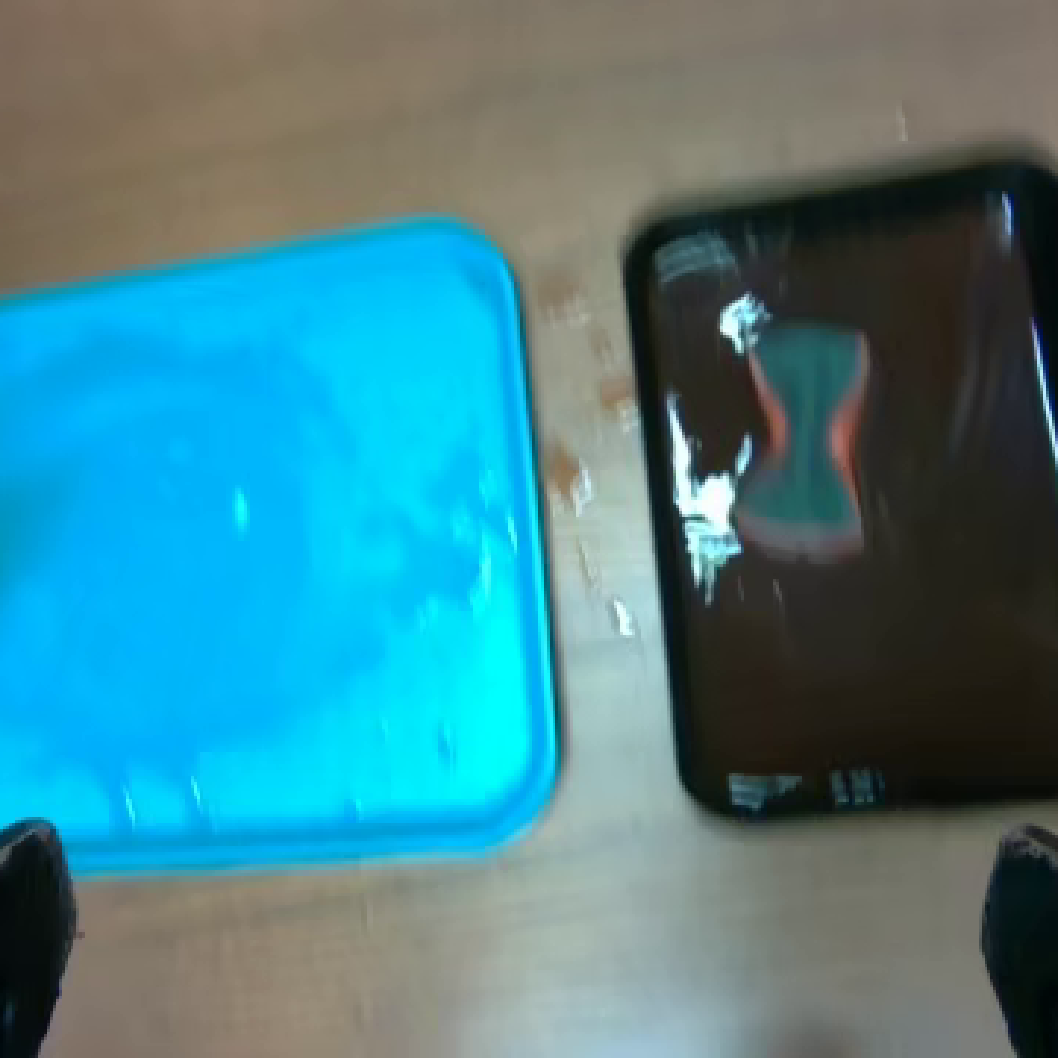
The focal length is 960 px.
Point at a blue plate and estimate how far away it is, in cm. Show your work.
Position in the image: (183, 642)
Opposite edges: (150, 270), (193, 868)
Size in the image = √((193 − 150)² + (868 − 270)²) = 600 px
Physical size ≈ 31.3 cm
Depth = focal length × physical size ÷ size in the image = 960 × 31.3 ÷ 600 = 50.1 cm
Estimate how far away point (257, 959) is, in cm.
45.9
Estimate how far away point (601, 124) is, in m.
0.477
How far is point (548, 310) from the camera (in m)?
0.469
